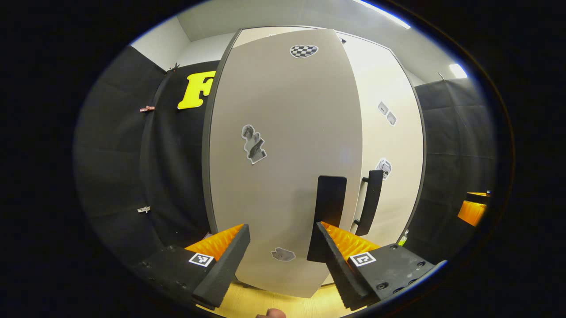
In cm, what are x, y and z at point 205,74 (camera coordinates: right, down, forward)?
(-50.3, -63.1, 65.0)

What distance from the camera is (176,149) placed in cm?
64.5

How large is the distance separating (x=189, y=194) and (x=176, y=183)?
0.106m

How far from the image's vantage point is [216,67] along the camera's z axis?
66.1 cm

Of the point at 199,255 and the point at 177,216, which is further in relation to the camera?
the point at 177,216

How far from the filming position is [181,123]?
0.643 m

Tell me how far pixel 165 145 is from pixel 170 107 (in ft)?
0.916

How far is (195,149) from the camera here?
0.674 metres

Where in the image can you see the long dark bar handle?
(370, 201)

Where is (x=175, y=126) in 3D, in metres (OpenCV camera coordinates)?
(-0.630, -0.227, 0.633)

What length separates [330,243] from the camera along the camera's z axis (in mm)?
93

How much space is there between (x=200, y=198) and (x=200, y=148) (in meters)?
0.325

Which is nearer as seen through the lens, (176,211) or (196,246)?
(196,246)

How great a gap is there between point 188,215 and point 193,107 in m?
0.748

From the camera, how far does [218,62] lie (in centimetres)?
66.2

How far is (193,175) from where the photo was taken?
0.678m

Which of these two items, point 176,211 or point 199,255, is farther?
point 176,211

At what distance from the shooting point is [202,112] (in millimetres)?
667
